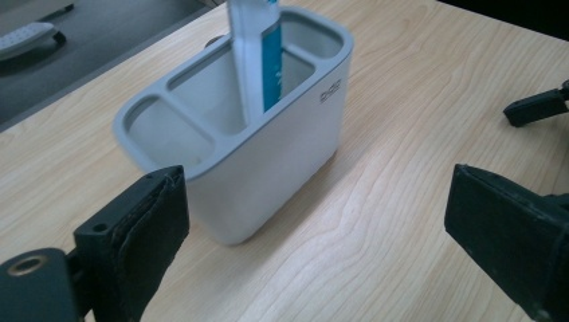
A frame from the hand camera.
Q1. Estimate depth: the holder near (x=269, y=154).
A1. About 17.4 centimeters.

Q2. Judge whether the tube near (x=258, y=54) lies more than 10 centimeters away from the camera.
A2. Yes.

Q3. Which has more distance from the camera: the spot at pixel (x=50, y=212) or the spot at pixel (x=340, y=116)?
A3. The spot at pixel (x=50, y=212).

